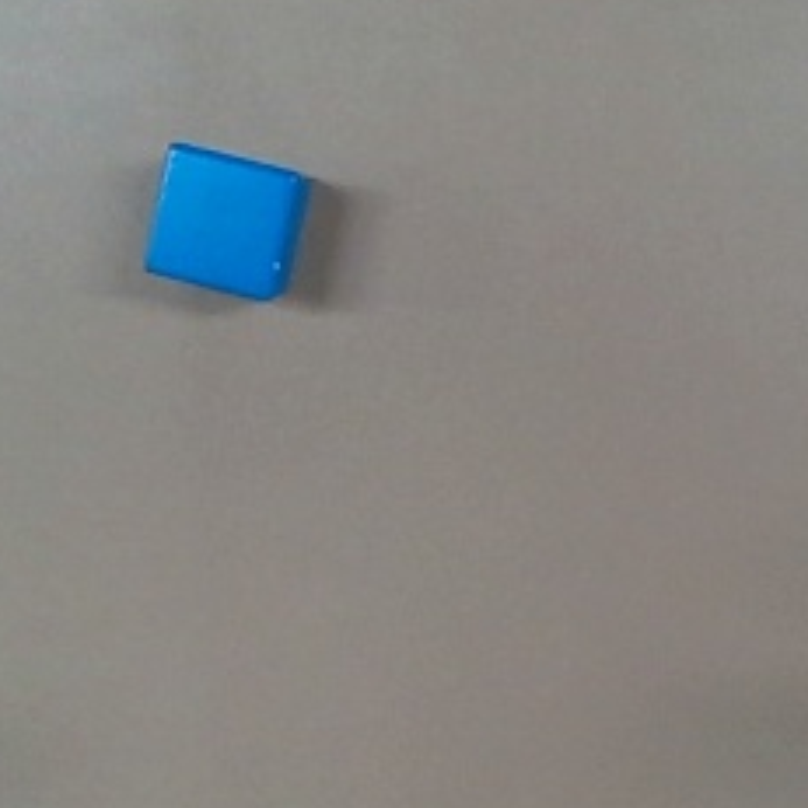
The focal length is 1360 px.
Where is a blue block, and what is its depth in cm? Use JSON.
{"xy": [229, 229], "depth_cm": 50.5}
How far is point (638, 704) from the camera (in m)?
0.58
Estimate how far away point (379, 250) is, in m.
0.55
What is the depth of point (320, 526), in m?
0.57
